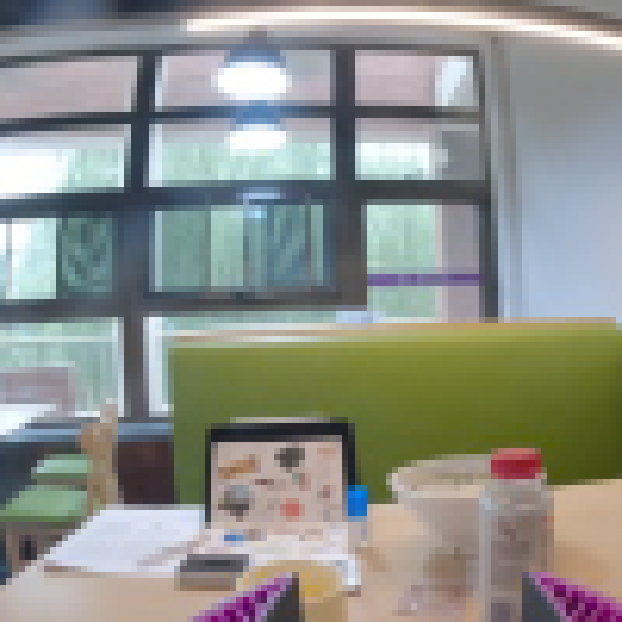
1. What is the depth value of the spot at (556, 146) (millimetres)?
Approximately 2326 mm.
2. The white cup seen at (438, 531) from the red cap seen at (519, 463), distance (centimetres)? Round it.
Looks like 24 cm.
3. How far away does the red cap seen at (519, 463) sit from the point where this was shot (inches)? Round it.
It's 16 in away.
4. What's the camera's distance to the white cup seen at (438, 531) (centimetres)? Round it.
61 cm.
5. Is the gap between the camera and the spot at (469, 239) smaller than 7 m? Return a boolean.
True
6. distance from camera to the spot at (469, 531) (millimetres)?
583 mm, roughly.
